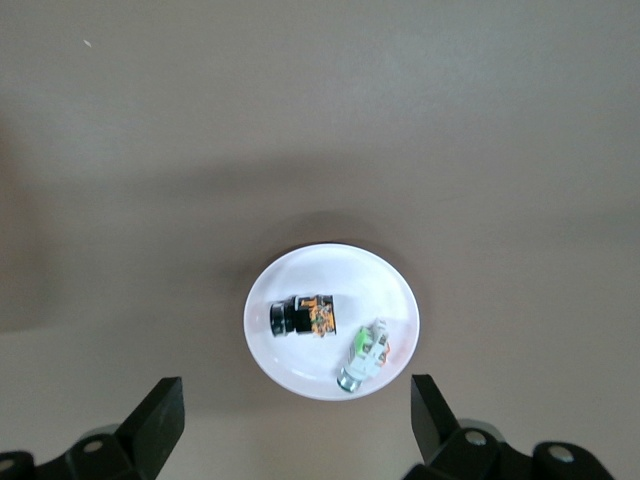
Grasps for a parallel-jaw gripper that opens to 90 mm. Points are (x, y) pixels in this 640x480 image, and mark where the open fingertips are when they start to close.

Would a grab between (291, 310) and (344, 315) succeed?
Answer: No

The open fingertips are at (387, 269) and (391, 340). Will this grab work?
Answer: No

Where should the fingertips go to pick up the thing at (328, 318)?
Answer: [[312, 281], [331, 342]]

